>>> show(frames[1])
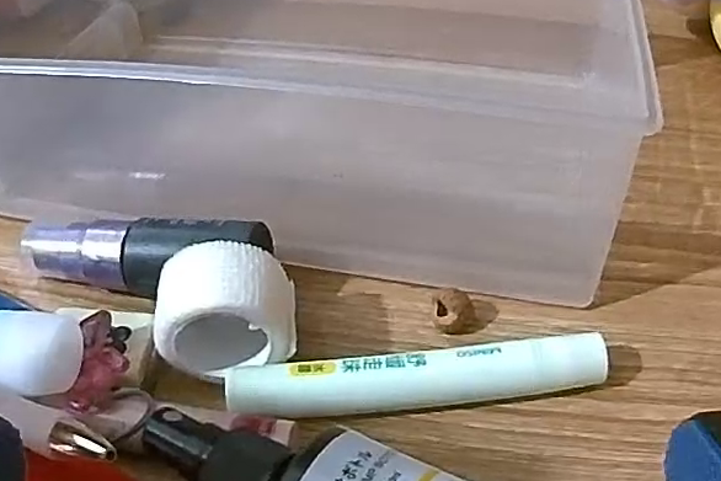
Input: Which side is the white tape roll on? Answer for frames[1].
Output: left
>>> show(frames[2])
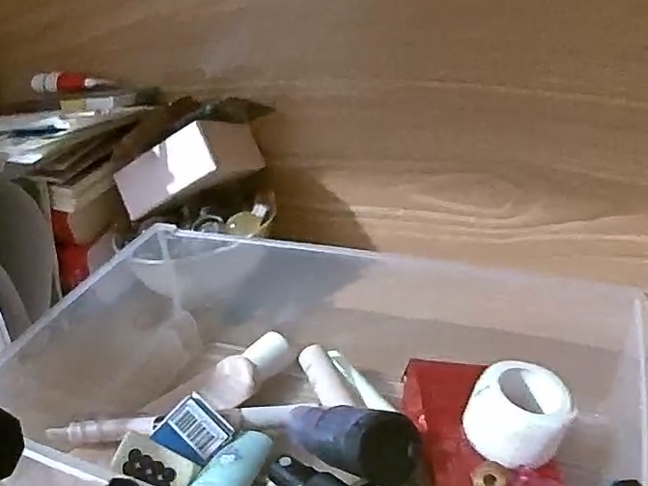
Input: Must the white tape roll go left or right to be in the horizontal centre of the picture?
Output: left
